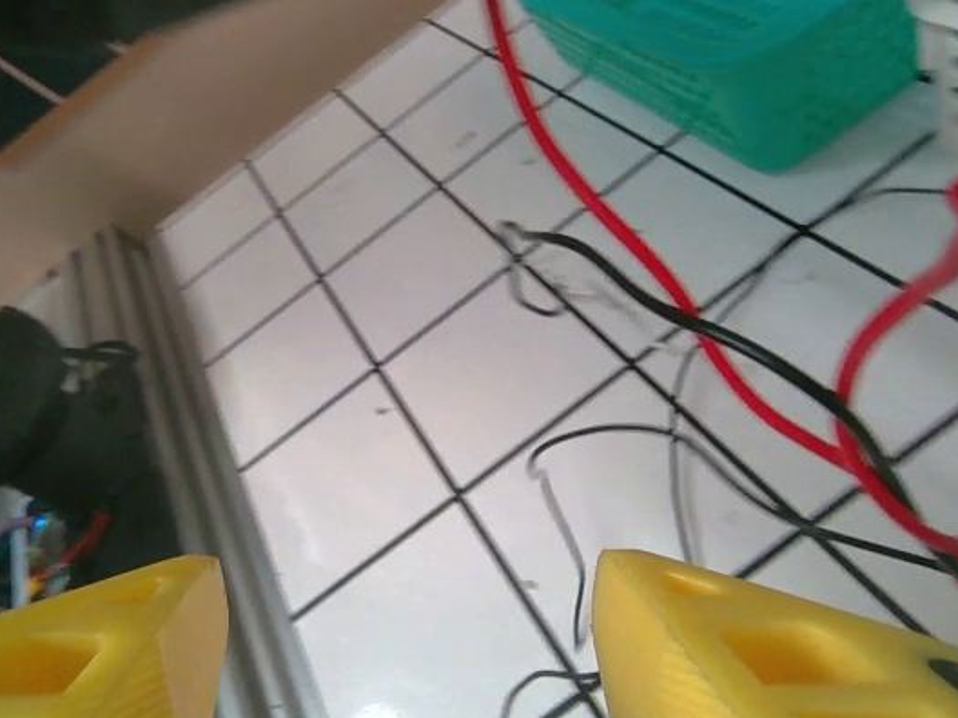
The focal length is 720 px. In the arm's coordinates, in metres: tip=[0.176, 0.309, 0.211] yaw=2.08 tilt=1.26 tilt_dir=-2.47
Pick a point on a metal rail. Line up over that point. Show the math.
Metal rail: at (204, 428)
Spot straight below the gripper: below the image
Offset right in the image ≈ -0.231 m
Offset up in the image ≈ 0.220 m
Image right, in the arm's axes = (cos(yaw), sin(yaw)) = (cos(2.08), sin(2.08)) = (-0.487, 0.873)
Image up, in the arm's axes = (-sin(yaw), cos(yaw)) = (-0.873, -0.487)
Move = offset right × image right + offset up × image up = -0.231 × (-0.487, 0.873) + 0.220 × (-0.873, -0.487) = (-0.080, -0.309) m
Goal = tip + move = (0.176, 0.309) + (-0.080, -0.309) = (0.096, 0.000) m
Length of the move = √((-0.080)² + (-0.309)²) = 0.319 m
Lined up before the move (within 0.02 m)? 0.319 ≥ 0.02, so no
